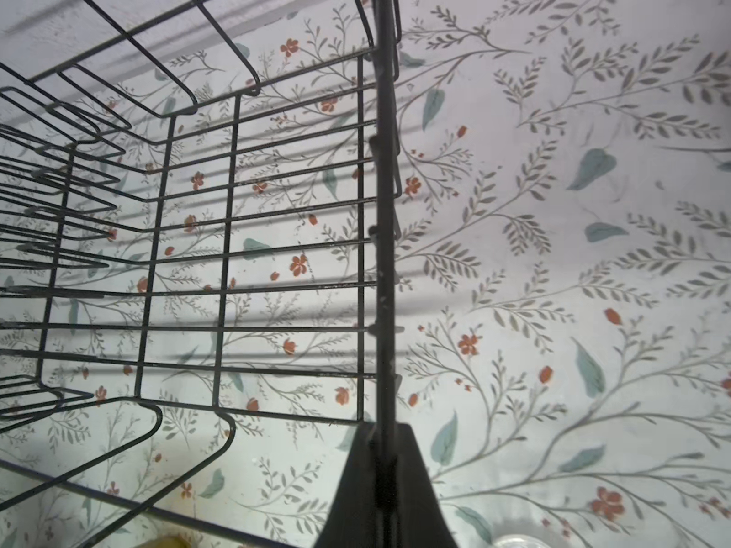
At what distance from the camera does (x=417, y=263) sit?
0.220 m

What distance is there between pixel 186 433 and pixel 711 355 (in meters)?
0.368

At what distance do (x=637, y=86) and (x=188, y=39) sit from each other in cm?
41.5

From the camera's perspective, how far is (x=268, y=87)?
0.958ft

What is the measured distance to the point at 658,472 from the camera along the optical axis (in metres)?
0.158

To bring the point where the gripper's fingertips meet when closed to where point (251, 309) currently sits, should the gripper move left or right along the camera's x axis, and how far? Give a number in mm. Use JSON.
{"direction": "left", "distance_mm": 102}

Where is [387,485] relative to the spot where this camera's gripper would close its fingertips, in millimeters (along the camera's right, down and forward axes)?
(-1, -1, -21)

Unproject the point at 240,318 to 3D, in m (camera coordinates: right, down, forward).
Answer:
(-0.105, 0.035, 0.268)

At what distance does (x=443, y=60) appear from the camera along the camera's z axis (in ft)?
0.765

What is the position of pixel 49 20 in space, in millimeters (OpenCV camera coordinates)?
(-330, -248, 339)

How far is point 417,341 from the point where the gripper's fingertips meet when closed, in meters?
0.121

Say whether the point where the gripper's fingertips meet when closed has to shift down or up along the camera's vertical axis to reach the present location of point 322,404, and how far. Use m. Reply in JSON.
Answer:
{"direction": "down", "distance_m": 0.041}

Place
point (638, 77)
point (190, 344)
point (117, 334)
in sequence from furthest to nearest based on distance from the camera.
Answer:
point (117, 334)
point (190, 344)
point (638, 77)

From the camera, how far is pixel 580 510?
168mm

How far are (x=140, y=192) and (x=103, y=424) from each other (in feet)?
0.700

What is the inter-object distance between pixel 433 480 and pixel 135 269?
0.324 m

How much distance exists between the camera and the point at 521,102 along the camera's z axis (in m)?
0.208

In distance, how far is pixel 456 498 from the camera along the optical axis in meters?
0.192

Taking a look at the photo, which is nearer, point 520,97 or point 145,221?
point 520,97

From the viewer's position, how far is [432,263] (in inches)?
8.50

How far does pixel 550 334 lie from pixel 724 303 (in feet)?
0.293

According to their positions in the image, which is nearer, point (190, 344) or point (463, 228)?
point (463, 228)

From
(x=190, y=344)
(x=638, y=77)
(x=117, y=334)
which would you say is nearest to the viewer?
(x=638, y=77)

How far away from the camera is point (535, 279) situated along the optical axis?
19.1 cm

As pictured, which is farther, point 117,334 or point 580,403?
point 117,334

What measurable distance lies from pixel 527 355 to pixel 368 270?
4.73 inches

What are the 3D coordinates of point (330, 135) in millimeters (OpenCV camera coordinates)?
(-29, -110, 261)
